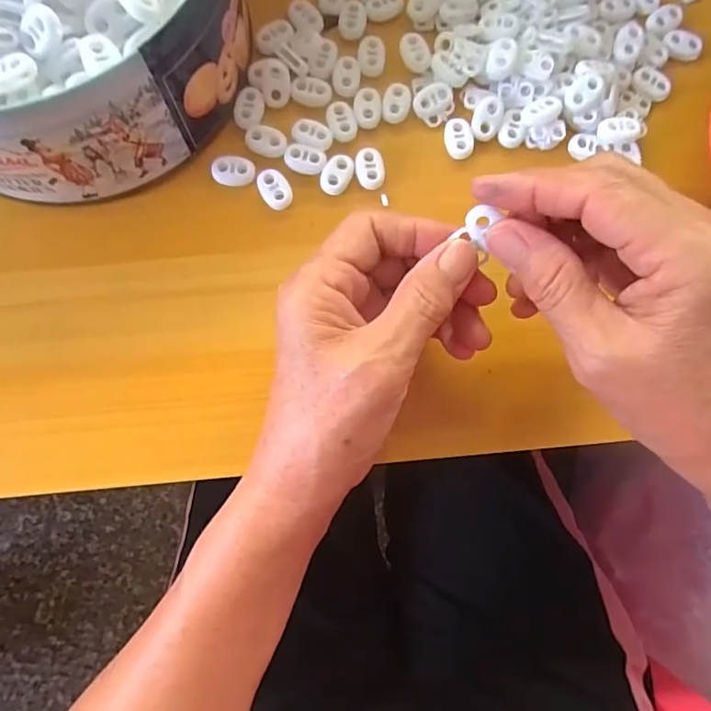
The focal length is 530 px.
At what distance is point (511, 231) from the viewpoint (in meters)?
0.20

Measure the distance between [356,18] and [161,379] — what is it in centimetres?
22.6

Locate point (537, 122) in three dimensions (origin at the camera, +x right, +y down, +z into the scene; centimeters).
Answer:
(9.9, -12.6, 28.6)

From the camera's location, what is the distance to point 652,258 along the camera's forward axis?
6.96 inches

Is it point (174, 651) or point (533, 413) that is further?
point (533, 413)

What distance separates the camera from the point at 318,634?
393 mm

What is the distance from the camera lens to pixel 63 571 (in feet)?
2.42

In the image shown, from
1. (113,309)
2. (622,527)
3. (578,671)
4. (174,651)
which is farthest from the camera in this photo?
(622,527)

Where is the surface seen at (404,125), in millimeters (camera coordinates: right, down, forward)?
(27, -128, 294)

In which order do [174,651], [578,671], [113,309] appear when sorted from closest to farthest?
[174,651] → [113,309] → [578,671]

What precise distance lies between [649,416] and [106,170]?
0.858ft

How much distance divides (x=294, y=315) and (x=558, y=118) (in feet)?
0.64

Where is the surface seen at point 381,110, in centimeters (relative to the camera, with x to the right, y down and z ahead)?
(1.4, -13.4, 28.9)

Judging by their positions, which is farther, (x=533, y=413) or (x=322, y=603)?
(x=322, y=603)

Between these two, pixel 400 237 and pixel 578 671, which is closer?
pixel 400 237

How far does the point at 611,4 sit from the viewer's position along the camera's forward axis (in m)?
0.30

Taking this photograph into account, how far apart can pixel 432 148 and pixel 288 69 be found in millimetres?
89

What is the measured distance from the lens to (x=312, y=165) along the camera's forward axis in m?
0.28

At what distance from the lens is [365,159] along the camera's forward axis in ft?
0.93

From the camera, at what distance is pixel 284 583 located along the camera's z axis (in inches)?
9.12

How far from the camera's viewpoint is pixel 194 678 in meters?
0.22

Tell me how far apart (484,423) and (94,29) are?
0.25m

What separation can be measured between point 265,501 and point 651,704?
1.190 feet
